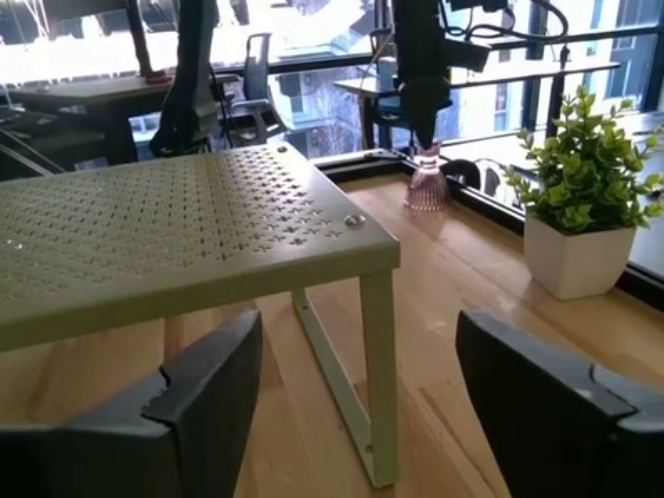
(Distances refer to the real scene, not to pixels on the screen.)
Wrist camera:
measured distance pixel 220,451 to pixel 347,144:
356 centimetres
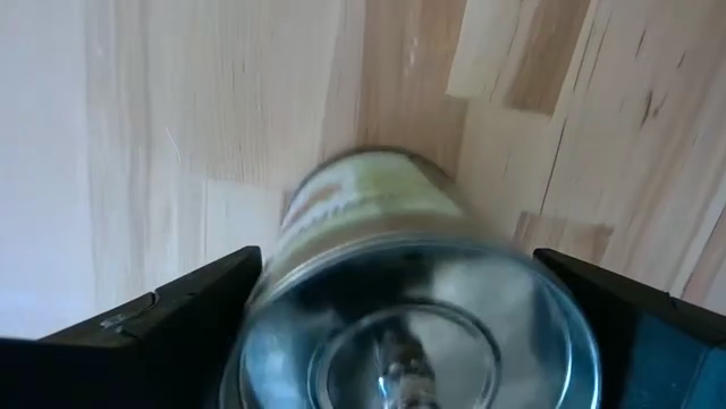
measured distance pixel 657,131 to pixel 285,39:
15 centimetres
